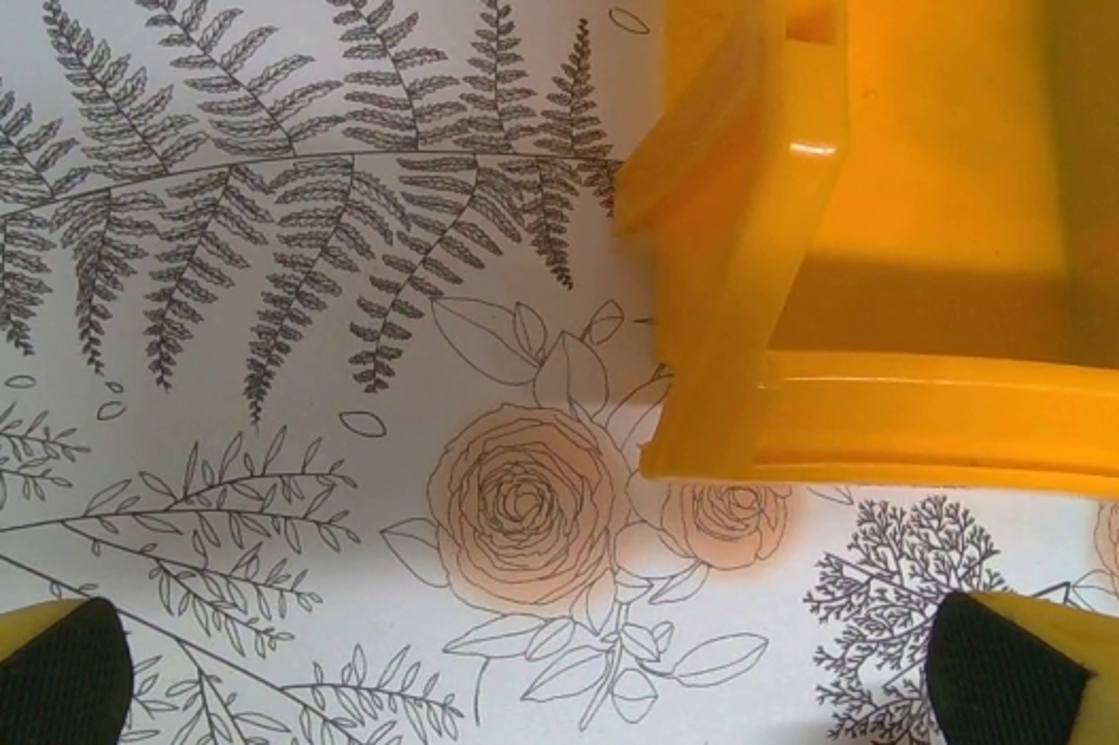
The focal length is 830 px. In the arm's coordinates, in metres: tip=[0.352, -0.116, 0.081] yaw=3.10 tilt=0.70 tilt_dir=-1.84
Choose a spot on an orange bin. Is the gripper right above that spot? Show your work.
Orange bin: at (901, 183)
Going straight down, the gripper lands at: (459, 591)
Gap right in the image ≈ 0.100 m
Gap up in the image ≈ 0.087 m
Image right, in the arm's axes = (cos(yaw), sin(yaw)) = (cos(3.10), sin(3.10)) = (-0.999, 0.042)
Image up, in the arm's axes = (-sin(yaw), cos(yaw)) = (-0.042, -0.999)
Move = gap right * image right + gap up * image up = 0.100 * (-0.999, 0.042) + 0.087 * (-0.042, -0.999) = (-0.104, -0.083) m
Goal = tip + move = (0.352, -0.116) + (-0.104, -0.083) = (0.248, -0.199) m
Length of the move = sqrt((-0.104)^2 + (-0.083)^2) = 0.133 m
Lined up (within 0.02 m)? 0.133 >= 0.02, so no
